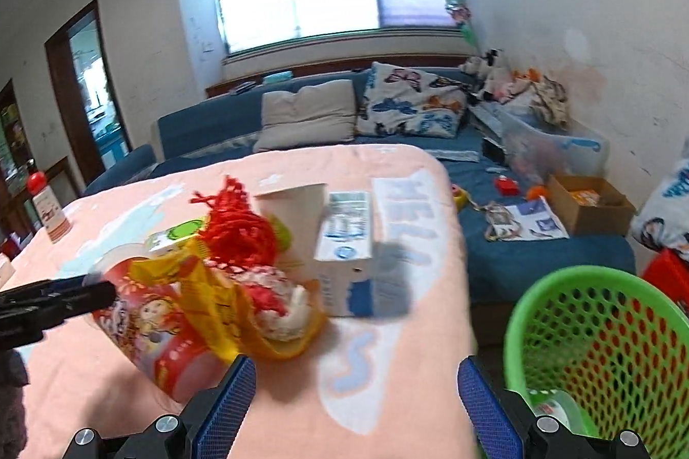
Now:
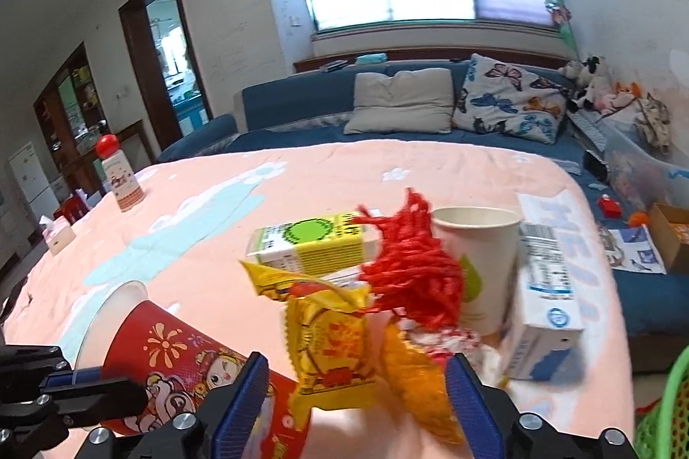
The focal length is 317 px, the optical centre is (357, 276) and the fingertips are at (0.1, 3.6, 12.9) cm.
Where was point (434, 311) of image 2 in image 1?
[247, 254]
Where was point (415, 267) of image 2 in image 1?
[228, 221]
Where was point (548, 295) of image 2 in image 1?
[342, 239]
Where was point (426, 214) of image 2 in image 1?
[238, 190]
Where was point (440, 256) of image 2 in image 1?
[247, 213]
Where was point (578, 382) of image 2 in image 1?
[403, 315]
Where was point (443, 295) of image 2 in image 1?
[251, 239]
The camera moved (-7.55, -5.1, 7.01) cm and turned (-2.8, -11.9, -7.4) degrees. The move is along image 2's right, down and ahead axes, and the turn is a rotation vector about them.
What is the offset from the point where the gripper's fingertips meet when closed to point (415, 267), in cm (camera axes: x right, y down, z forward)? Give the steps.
Match in image 1: (228, 221)
Lens distortion: too large to triangulate
Depth ≈ 15.9 cm
Right of the camera = (x - centre x) * depth / focal length = (415 - 357) * 15.9 / 317 = 2.9 cm
Down from the camera = (y - centre y) * depth / focal length = (267 - 276) * 15.9 / 317 = -0.5 cm
From the fingertips = (right, down, depth) - fingertips = (2.9, -0.5, 15.9) - (0.1, 3.6, 12.9) = (2.8, -4.1, 3.0) cm
Between the fingers? no
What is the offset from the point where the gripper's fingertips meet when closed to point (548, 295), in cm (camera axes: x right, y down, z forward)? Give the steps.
Match in image 1: (342, 239)
Lens distortion: too large to triangulate
Depth ≈ 17.2 cm
Right of the camera ≈ 12.0 cm
Down from the camera ≈ 1.2 cm
From the fingertips = (right, down, depth) - fingertips = (12.0, 1.2, 17.2) - (0.1, 3.6, 12.9) = (11.9, -2.4, 4.3) cm
Between the fingers? no
